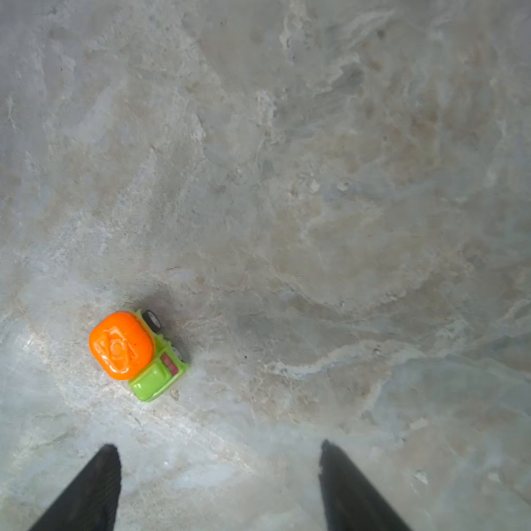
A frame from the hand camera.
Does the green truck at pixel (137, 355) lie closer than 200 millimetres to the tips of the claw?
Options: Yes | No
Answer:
Yes
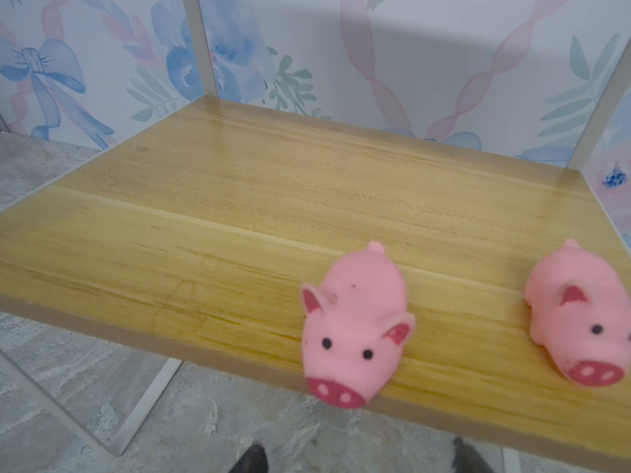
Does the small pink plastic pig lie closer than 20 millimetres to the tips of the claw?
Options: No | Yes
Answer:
No
